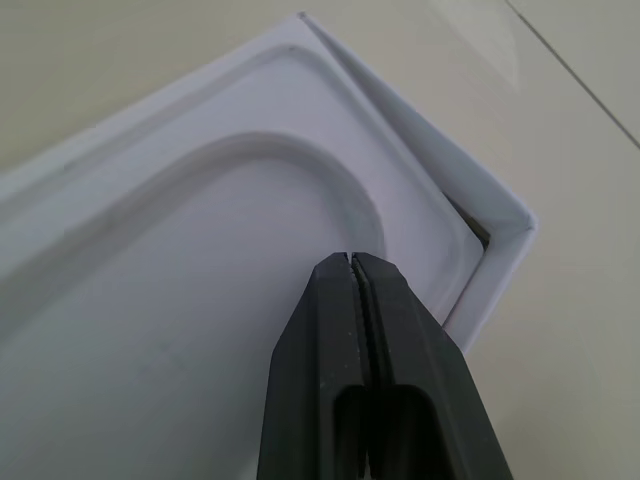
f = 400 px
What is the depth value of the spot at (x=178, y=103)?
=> 9.4 cm
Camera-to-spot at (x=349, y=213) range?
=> 10.6 cm
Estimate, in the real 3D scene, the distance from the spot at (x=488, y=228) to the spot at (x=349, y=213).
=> 4.5 cm
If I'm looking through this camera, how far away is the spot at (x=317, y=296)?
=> 7.0 cm
